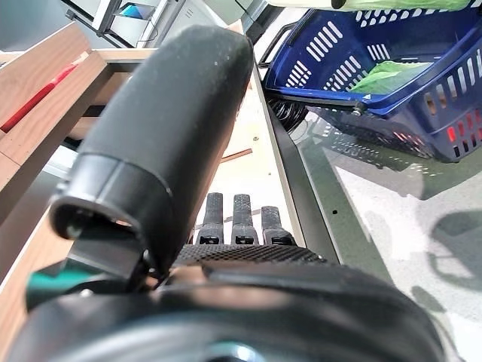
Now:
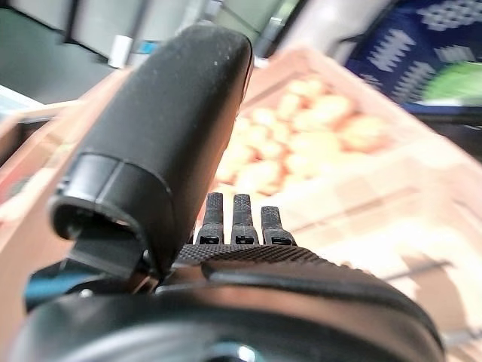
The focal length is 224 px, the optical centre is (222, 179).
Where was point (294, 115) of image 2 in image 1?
hidden
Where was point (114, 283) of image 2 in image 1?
on the gripper
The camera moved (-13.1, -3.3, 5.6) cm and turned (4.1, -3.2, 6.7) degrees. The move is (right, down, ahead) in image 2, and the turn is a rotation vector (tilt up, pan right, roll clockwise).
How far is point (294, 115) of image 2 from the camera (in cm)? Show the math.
Same point in image 1: hidden, so can't triangulate
Estimated depth ≈ 36.8 cm
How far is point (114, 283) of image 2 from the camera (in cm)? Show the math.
Same point in image 1: it moves with the camera, so can't triangulate
Estimated depth ≈ 5.0 cm
